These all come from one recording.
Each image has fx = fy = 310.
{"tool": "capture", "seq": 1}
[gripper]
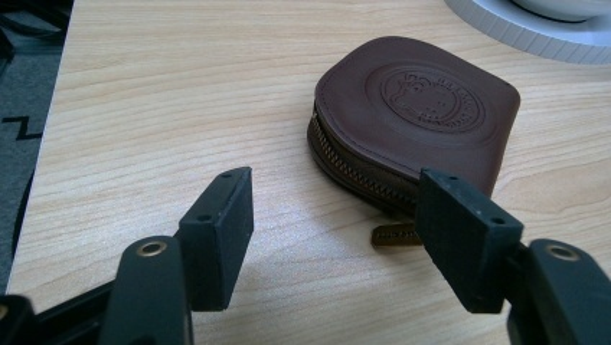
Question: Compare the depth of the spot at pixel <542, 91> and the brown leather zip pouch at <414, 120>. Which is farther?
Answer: spot at pixel <542, 91>

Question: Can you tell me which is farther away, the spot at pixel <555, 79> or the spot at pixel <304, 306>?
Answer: spot at pixel <555, 79>

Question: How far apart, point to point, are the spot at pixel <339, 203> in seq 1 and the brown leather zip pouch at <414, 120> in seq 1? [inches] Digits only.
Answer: 1.9

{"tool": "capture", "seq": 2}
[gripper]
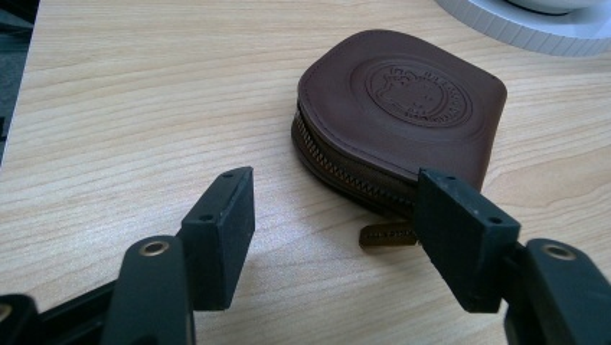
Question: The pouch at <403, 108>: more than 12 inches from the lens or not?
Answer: No.

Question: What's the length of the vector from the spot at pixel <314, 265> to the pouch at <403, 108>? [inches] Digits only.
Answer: 2.9

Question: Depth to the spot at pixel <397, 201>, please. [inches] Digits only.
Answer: 4.7

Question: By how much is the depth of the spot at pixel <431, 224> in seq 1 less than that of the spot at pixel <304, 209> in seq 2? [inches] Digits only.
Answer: 1.8

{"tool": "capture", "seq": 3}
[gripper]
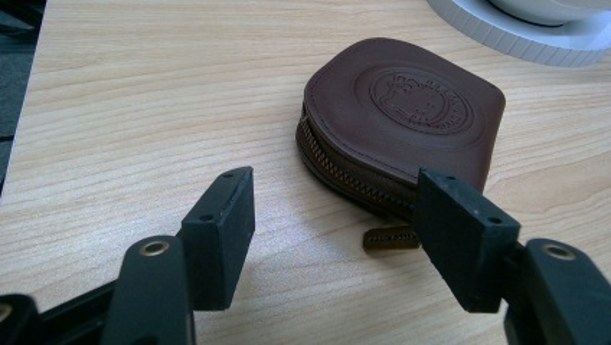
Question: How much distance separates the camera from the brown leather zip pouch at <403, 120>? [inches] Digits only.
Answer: 5.3

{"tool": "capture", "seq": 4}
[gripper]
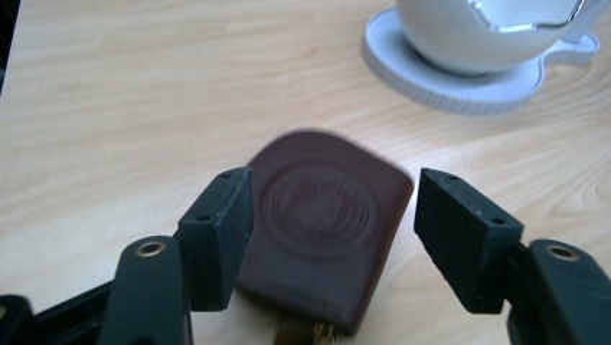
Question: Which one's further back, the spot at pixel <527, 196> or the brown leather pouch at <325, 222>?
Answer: spot at pixel <527, 196>

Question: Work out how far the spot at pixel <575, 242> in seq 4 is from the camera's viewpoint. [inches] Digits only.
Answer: 7.7

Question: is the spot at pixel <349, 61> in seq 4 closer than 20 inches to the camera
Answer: Yes.

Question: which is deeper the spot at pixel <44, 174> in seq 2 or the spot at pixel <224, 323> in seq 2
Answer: spot at pixel <44, 174> in seq 2

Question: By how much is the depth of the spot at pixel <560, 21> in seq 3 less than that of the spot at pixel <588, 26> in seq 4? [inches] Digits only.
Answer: 2.6

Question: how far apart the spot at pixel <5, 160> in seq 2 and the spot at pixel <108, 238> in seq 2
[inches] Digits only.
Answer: 2.4

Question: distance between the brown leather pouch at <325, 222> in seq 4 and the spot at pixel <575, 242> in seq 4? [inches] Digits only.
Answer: 6.6

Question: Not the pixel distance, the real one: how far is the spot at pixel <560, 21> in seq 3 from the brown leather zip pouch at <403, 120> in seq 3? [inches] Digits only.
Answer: 8.7

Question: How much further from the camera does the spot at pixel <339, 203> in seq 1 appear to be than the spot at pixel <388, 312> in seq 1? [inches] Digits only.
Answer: 1.0

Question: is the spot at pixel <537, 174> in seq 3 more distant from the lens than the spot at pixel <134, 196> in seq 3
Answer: Yes.

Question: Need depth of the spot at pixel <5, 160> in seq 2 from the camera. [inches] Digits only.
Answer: 5.0

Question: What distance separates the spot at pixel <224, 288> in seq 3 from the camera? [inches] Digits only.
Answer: 2.8

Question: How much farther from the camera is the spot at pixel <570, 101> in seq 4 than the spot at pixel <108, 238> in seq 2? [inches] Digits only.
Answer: 6.8

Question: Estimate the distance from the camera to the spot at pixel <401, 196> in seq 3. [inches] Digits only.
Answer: 4.7

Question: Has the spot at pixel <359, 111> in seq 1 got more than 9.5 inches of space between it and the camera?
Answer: No.

